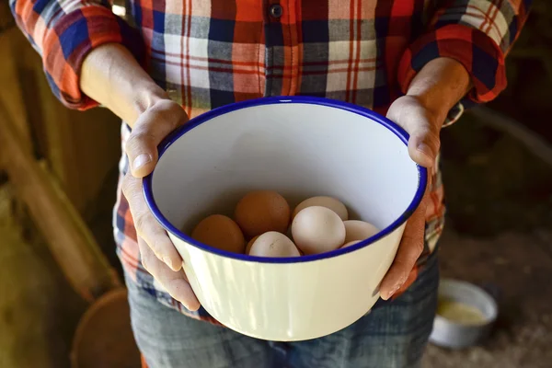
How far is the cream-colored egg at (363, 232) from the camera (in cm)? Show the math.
Edge pixels: (345, 233), (379, 230)
Real size ≈ 2.8 cm
Apparent size = √((379 − 345)² + (233 − 230)²) = 34 px
Focal length ≈ 580 px
Distance from the camera = focal length × real size ÷ apparent size = 580 × 2.8 ÷ 34 = 47.8 cm
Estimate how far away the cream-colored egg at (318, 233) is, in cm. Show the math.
Edge pixels: (290, 230), (345, 231)
Real size ≈ 4.5 cm
Apparent size = √((345 − 290)² + (231 − 230)²) = 55 px
Distance from the camera = focal length × real size ÷ apparent size = 580 × 4.5 ÷ 55 = 47.5 cm
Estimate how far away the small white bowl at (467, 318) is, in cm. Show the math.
Edge pixels: (468, 282), (455, 349)
Real size ≈ 15.7 cm
Apparent size = √((468 − 455)² + (349 − 282)²) = 68 px
Distance from the camera = focal length × real size ÷ apparent size = 580 × 15.7 ÷ 68 = 133.9 cm
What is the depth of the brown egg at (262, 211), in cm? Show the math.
Edge pixels: (234, 214), (290, 214)
Real size ≈ 5.1 cm
Apparent size = 290 − 234 = 56 px
Distance from the camera = focal length × real size ÷ apparent size = 580 × 5.1 ÷ 56 = 52.8 cm
